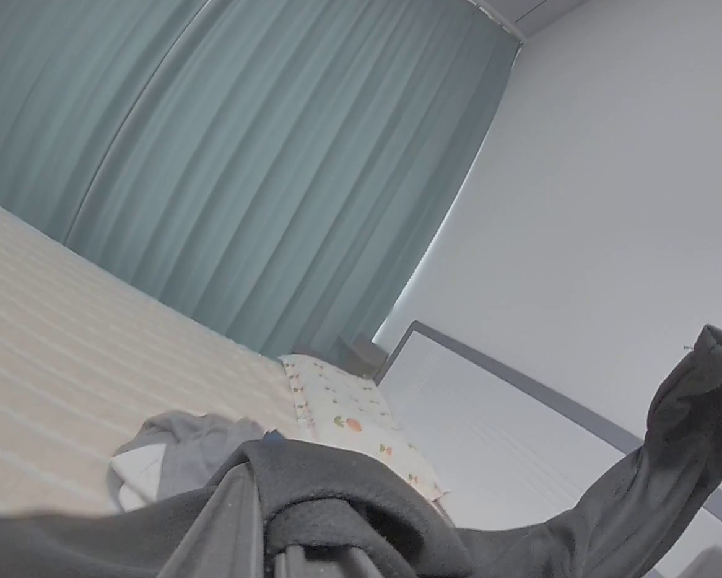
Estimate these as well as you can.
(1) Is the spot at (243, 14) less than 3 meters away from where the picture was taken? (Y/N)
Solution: Y
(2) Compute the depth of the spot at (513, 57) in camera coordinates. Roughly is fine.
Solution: approximately 1.9 meters
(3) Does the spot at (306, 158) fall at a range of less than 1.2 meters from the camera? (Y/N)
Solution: N
